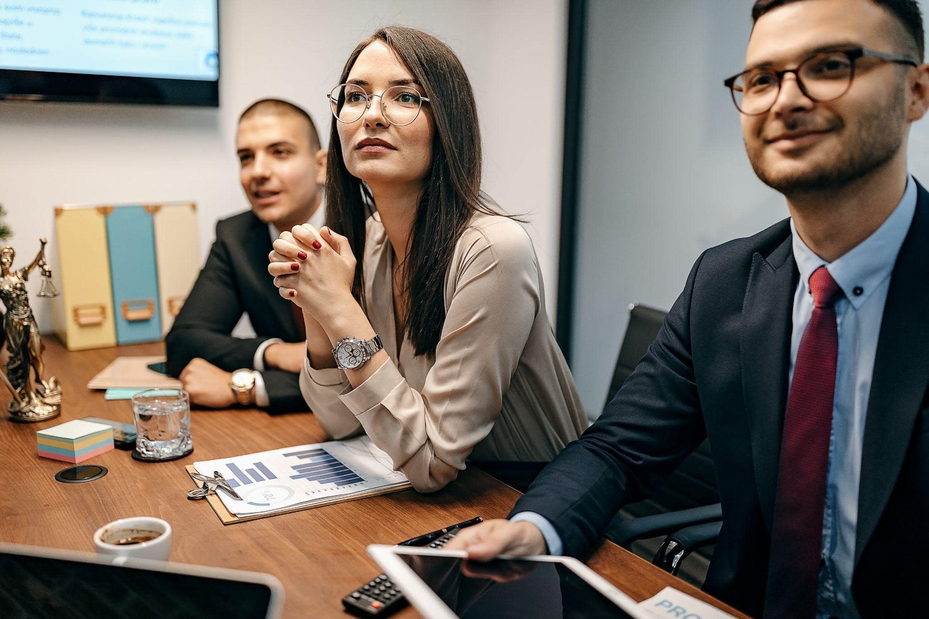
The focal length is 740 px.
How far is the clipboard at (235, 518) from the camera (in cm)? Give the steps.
Edge pixels: (185, 467), (409, 487)
True span: about 34.0 cm
Span in pixels = sqrt((409 - 185)^2 + (487 - 467)^2) = 225 px
Depth = focal length * true span / span in pixels = 740 * 34.0 / 225 = 111.8 cm
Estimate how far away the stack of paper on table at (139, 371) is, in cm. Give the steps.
Edge pixels: (86, 385), (182, 384)
True span: about 23.4 cm
Span in pixels = sqrt((182 - 86)^2 + (385 - 384)^2) = 96 px
Depth = focal length * true span / span in pixels = 740 * 23.4 / 96 = 180.4 cm
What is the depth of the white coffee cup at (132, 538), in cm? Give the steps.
Edge pixels: (94, 533), (171, 540)
True span: about 9.4 cm
Span in pixels = sqrt((171 - 94)^2 + (540 - 533)^2) = 77 px
Depth = focal length * true span / span in pixels = 740 * 9.4 / 77 = 90.3 cm
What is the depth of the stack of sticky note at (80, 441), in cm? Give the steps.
Edge pixels: (38, 453), (112, 429)
True span: about 14.1 cm
Span in pixels = sqrt((112 - 38)^2 + (453 - 429)^2) = 78 px
Depth = focal length * true span / span in pixels = 740 * 14.1 / 78 = 133.8 cm
